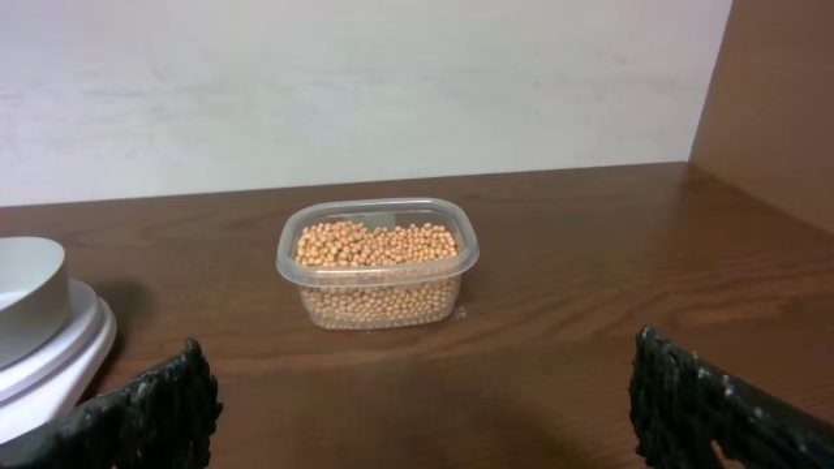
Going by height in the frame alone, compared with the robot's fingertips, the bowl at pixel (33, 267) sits higher.
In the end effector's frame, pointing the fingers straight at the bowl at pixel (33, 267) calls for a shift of 27.5 cm left and 7.8 cm down.
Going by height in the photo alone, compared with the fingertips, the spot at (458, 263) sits higher.
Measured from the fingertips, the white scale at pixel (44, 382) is 31.1 cm away.
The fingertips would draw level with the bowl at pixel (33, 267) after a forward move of 19.0 cm.
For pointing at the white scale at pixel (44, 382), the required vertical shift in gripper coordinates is down.
